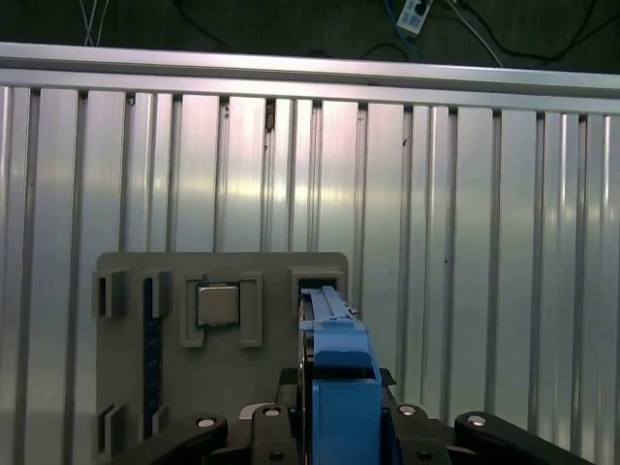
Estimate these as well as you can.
From where the camera stands, is the spot at pixel (294, 104) or the spot at pixel (159, 28) closer?
(1) the spot at pixel (159, 28)
(2) the spot at pixel (294, 104)

2

Which of these is closer to the viewer: the spot at pixel (530, 30) or the spot at pixel (385, 238)?
(1) the spot at pixel (530, 30)
(2) the spot at pixel (385, 238)

2

Judging from the image, how far is the spot at pixel (159, 28) from the spot at pixel (530, 30)?
(1) 118.1 cm
(2) 65.0 cm

1

Estimate how far from the lens the spot at pixel (190, 207) is.
(1) 59.0 cm
(2) 106.5 cm
(3) 32.7 cm
(4) 192.0 cm

3

